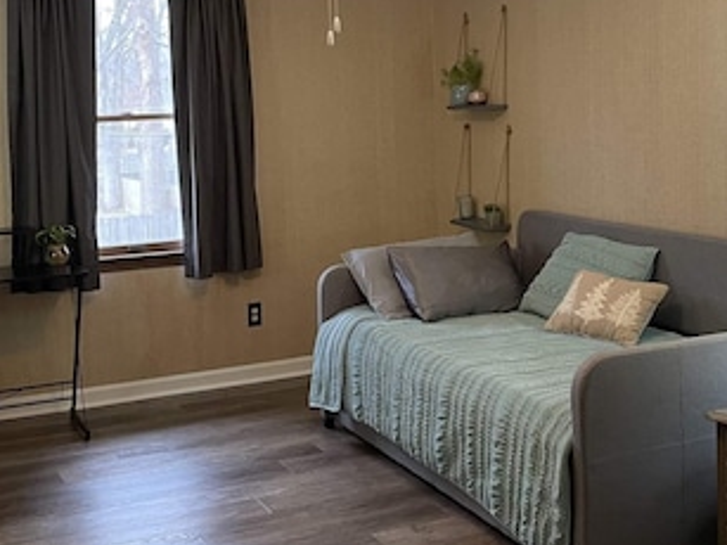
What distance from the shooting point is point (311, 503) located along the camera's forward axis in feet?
14.5

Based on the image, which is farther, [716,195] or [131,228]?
[131,228]

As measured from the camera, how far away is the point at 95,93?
18.5 feet

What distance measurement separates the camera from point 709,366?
11.6 feet

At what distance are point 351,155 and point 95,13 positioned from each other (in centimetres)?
161

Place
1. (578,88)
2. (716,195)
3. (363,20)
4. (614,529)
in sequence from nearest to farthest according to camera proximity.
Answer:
(614,529) < (716,195) < (578,88) < (363,20)

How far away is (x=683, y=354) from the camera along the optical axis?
349cm

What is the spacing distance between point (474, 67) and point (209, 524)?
113 inches

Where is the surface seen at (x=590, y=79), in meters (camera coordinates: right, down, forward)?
(1.05, -0.89, 5.05)

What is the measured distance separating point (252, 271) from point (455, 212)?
1.21 meters

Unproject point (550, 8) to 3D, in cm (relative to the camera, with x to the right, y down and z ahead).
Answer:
(91, -128, 528)

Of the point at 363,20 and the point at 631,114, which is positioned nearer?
the point at 631,114

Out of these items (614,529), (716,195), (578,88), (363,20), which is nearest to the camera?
(614,529)

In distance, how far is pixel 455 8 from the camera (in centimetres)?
615

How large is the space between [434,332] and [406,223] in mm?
1831

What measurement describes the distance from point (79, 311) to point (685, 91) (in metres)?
3.09

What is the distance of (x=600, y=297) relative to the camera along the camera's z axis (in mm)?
4527

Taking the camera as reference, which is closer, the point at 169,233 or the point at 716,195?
the point at 716,195

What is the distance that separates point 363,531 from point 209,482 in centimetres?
85

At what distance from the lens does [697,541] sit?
142 inches

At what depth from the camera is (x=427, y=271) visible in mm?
5094

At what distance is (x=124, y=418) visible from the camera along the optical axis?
18.6 feet

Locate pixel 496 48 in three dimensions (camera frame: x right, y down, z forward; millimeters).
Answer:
(706, -1191, 5803)
